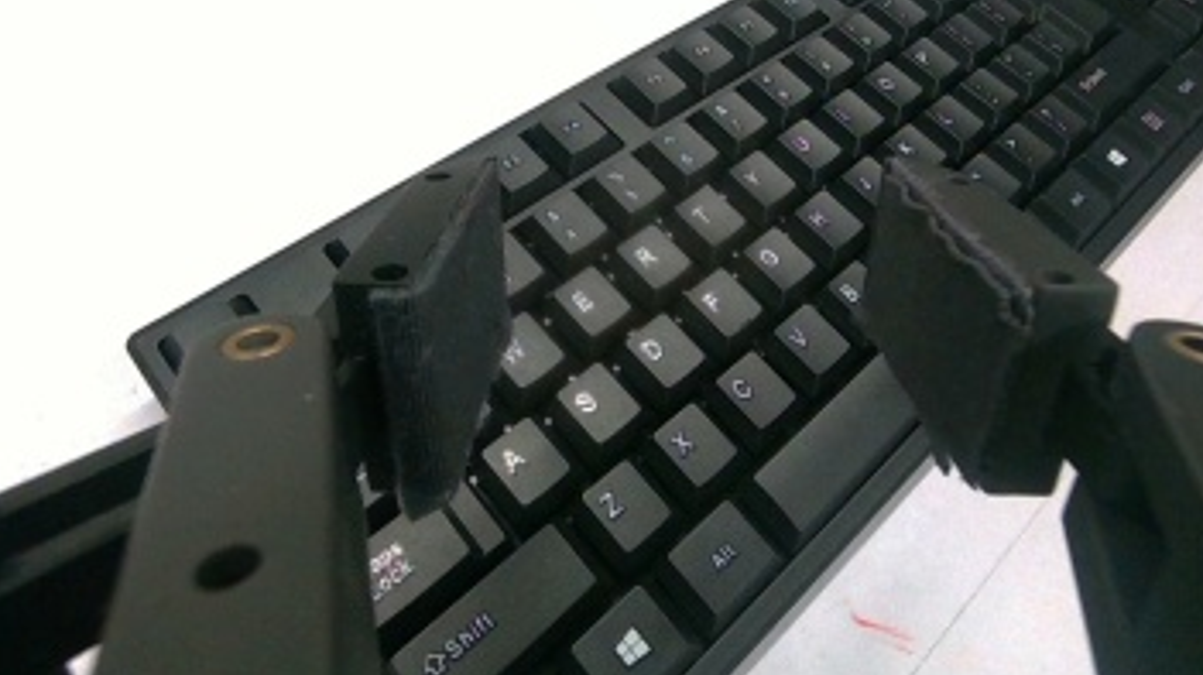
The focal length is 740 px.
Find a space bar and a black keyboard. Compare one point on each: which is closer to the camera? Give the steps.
Space bar: at (848, 440), depth ≈ 15.8 cm
Black keyboard: at (1033, 35), depth ≈ 22.9 cm
Comparison: 15.8 < 22.9
Answer: space bar
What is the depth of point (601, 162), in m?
0.19
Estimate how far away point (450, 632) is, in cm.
12.9
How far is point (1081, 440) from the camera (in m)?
0.07
